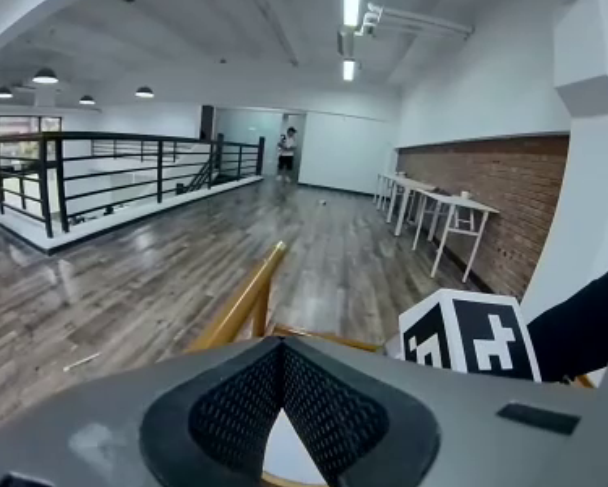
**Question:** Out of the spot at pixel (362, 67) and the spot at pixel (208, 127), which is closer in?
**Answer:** The spot at pixel (362, 67)

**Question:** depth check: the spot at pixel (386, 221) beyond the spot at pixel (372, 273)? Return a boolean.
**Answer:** True

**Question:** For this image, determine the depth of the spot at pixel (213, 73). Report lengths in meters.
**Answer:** 5.02 m

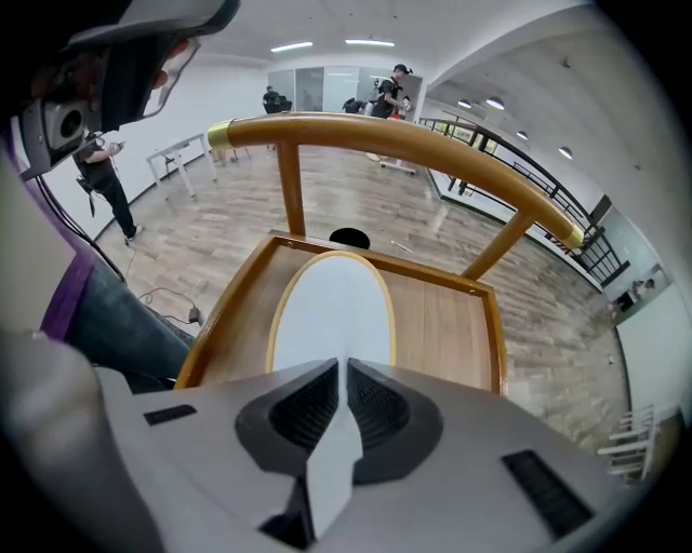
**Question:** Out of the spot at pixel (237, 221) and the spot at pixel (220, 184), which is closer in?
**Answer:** The spot at pixel (237, 221)

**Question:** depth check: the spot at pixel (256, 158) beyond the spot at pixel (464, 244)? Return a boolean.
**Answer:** True

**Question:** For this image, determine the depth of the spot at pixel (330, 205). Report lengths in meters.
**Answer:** 1.47 m

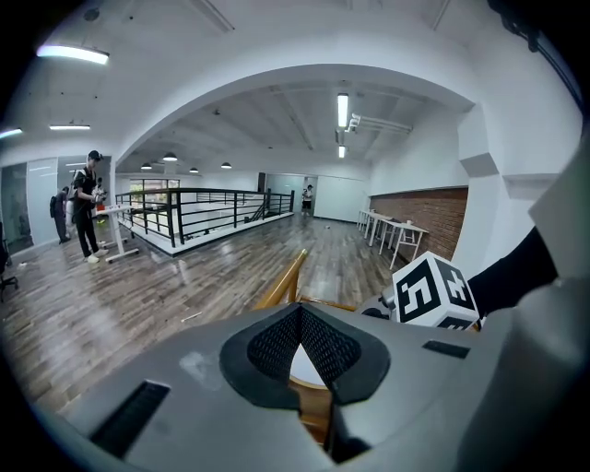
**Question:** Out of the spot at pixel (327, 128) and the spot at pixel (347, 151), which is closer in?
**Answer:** The spot at pixel (327, 128)

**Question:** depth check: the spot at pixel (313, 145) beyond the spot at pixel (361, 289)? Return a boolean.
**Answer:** True

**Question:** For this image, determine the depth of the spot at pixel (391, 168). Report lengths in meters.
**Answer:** 3.20 m

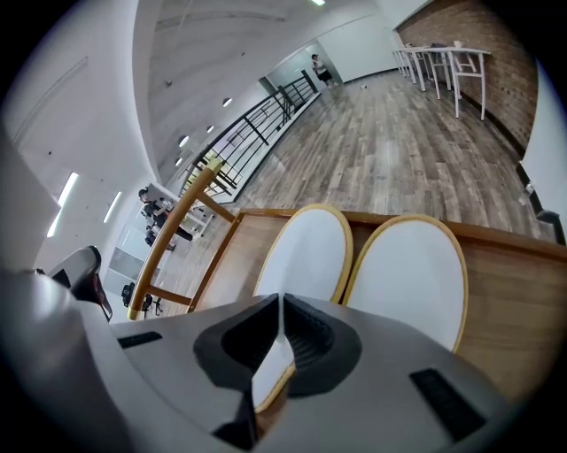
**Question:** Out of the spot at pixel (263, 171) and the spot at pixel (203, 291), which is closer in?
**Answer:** The spot at pixel (203, 291)

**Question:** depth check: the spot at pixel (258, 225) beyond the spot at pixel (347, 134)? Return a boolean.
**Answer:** False

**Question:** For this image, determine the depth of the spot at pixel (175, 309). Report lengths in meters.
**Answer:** 1.95 m

